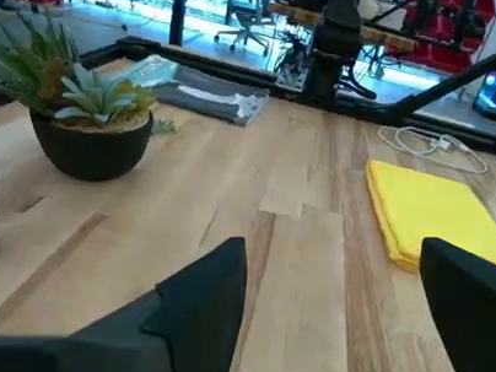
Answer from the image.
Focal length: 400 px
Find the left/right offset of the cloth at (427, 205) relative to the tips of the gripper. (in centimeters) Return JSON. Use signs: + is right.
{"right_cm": 15.0}

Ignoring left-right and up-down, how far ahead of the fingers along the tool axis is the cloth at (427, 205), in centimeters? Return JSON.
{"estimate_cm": 37.7}

